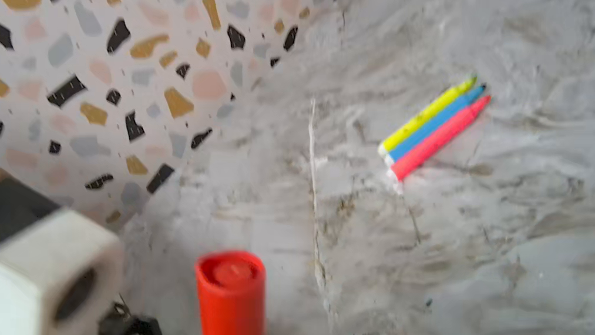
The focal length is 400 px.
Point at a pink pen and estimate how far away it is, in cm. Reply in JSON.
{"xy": [419, 154], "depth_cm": 38.4}
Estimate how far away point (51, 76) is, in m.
0.568
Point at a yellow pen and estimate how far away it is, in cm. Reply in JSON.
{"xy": [459, 90], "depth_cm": 40.8}
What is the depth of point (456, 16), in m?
0.502
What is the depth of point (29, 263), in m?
0.107
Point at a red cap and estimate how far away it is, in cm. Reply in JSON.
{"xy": [231, 274], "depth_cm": 9.5}
